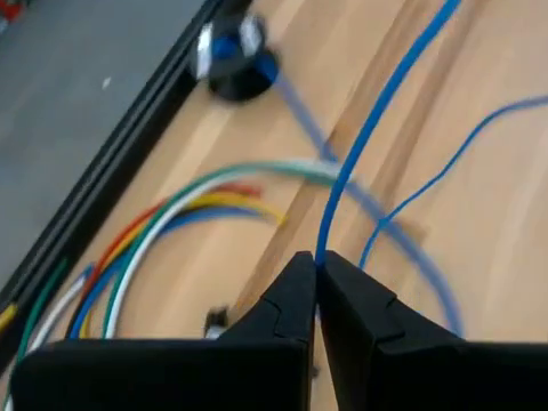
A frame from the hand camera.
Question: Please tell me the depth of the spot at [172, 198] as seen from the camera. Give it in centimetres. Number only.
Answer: 27.6

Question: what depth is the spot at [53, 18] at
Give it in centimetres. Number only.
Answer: 216.5

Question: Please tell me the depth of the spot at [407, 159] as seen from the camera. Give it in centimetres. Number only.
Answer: 23.7

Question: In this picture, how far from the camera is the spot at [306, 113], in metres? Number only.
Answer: 0.277

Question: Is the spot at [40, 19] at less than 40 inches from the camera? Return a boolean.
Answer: False

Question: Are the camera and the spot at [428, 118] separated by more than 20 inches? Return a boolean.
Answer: False

